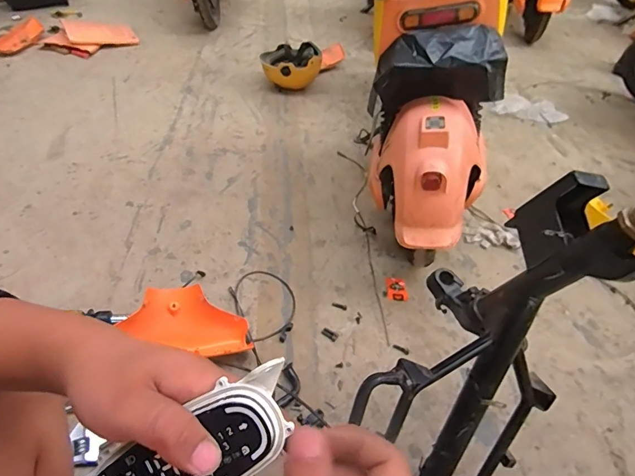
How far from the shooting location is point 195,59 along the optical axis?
1.960 metres

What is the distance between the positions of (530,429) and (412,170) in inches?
23.12

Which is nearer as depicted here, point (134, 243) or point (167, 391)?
point (167, 391)

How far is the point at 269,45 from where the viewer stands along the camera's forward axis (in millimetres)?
2239

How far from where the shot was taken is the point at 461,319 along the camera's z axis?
671 mm

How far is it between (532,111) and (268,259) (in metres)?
1.575

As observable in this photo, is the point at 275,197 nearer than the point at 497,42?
No

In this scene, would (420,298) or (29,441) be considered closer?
(29,441)

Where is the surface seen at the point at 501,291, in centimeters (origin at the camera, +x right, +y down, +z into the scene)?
(25.4, 7.7, 61.4)

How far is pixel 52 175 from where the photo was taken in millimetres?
1195

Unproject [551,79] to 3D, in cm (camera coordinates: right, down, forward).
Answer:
(122.7, -83.9, 242.2)

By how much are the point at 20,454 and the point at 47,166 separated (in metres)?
1.175

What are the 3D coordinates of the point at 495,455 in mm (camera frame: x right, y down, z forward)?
(294, 366, 714)

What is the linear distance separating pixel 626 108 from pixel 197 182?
6.891ft

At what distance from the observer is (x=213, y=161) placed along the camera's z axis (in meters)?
1.391

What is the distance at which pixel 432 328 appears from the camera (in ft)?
3.401

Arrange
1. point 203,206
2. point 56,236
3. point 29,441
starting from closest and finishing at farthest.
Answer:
point 29,441
point 56,236
point 203,206

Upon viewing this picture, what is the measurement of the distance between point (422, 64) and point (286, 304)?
60.7 centimetres

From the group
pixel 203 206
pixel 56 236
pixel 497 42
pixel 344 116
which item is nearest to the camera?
pixel 497 42

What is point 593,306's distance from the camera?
3.923 feet

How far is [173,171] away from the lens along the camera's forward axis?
1314mm

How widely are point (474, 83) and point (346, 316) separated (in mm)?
578

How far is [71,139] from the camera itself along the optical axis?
1.341 metres
